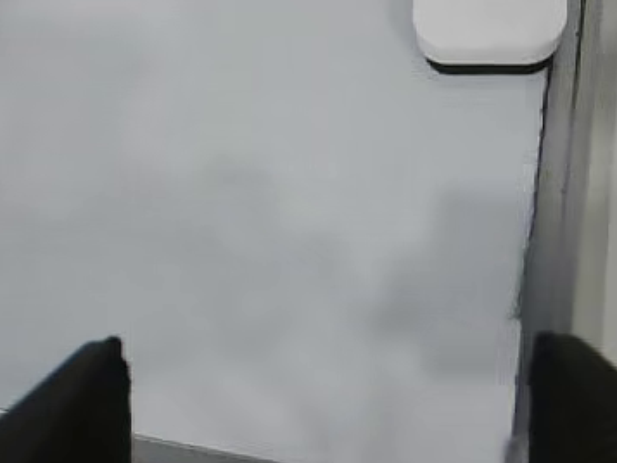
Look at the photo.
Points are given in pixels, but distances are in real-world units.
[INFO] d(pixel (279,394), pixel (491,11)): 19.5 centimetres
[INFO] pixel (279,394) distance from lens: 31.9 centimetres
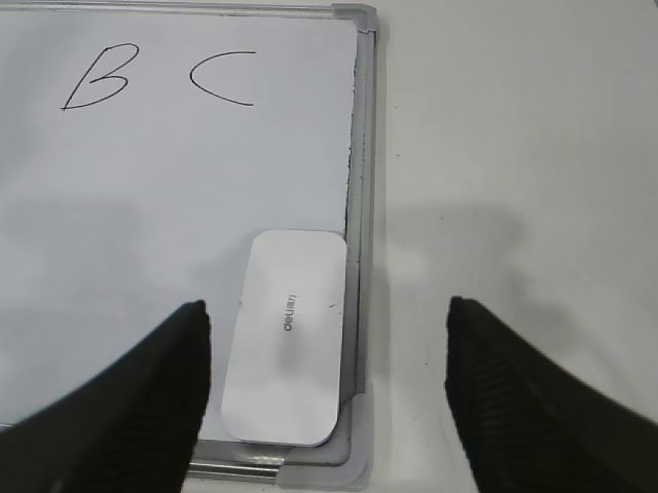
[INFO] d(pixel (116,15), pixel (15,439)): 54.6 centimetres
[INFO] pixel (116,15) distance from lens: 52.1 centimetres
